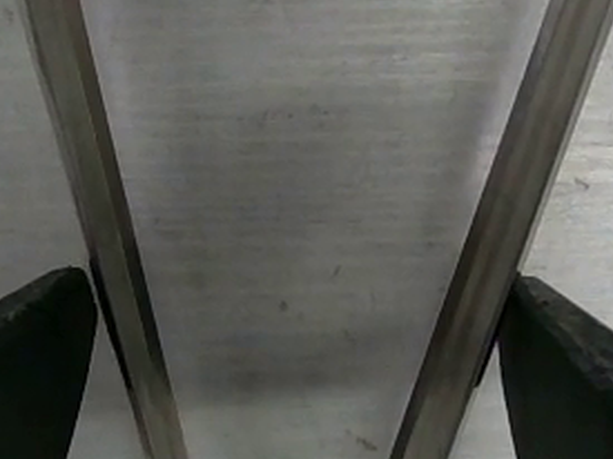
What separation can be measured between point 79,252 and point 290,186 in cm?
3.9

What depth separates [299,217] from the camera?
15.4 centimetres

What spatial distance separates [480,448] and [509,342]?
1.63 inches

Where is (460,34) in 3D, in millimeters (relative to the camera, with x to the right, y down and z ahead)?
(25, -32, 143)

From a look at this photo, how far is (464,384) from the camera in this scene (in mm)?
166

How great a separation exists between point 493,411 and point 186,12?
94 mm

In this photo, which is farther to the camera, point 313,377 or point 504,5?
point 313,377

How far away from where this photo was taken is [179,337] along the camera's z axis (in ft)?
0.529

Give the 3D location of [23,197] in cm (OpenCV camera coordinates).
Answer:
(-4.8, -0.6, 15.0)

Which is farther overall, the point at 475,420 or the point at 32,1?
the point at 475,420

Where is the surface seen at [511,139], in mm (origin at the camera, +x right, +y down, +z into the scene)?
(35, -16, 150)

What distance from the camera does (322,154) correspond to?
0.491 ft

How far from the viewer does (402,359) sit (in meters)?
0.165

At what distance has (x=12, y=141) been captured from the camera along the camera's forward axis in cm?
14.7

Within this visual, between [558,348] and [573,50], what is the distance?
0.188ft

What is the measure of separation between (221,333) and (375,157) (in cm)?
4.3

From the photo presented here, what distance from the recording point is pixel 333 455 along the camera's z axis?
172mm

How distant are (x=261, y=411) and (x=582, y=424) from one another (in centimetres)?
7.9

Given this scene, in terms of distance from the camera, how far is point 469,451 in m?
0.173

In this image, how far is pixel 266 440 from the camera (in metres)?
0.170
